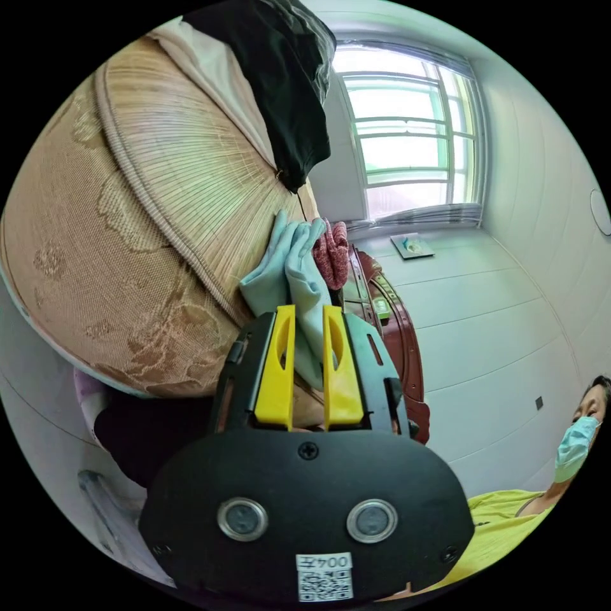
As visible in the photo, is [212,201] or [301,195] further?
[301,195]

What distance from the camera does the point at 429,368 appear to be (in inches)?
48.26

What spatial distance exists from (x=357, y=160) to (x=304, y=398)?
2424 millimetres

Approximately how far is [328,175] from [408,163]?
1163 mm

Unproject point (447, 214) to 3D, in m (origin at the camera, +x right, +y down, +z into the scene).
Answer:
(2.110, -1.459, 1.977)

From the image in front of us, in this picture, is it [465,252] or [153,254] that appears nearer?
[153,254]

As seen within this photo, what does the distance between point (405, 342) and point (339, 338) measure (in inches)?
59.11

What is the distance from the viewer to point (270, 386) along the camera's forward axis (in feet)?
0.23

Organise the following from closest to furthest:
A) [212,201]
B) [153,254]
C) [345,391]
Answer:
[345,391]
[153,254]
[212,201]

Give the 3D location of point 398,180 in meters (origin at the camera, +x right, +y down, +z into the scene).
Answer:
(1.211, -1.736, 1.835)

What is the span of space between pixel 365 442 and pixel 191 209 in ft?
0.63

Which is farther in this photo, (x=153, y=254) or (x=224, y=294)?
(x=224, y=294)

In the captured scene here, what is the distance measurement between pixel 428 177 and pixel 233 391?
3.03 m

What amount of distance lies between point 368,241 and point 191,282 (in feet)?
8.90

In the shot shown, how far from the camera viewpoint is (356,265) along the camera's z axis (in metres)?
1.89

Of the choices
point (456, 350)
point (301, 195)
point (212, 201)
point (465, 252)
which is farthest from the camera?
point (465, 252)

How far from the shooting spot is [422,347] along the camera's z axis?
1344 millimetres

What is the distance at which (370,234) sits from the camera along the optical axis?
7.943ft

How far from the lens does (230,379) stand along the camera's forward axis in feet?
0.24

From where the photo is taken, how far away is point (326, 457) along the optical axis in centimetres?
4.4

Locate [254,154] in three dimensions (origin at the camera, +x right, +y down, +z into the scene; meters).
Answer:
(-0.114, -0.338, 0.290)

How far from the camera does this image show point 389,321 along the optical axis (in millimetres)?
1499

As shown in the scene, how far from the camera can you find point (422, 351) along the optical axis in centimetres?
132.6
